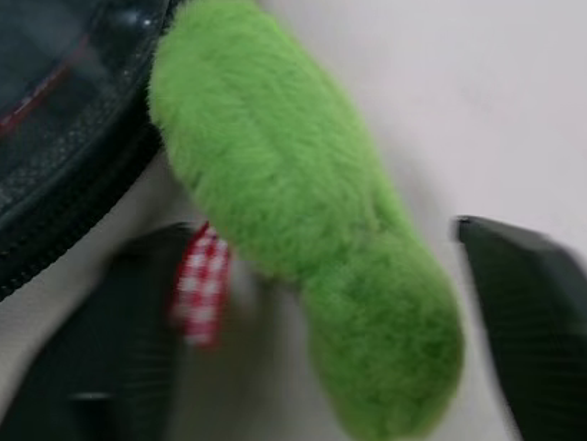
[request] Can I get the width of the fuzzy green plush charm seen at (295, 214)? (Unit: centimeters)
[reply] Best guess: 2.8 cm.
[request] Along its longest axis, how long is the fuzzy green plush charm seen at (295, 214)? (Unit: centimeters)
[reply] About 7.9 cm.
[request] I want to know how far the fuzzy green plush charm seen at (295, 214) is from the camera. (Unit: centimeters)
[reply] Its depth is about 8.5 cm.
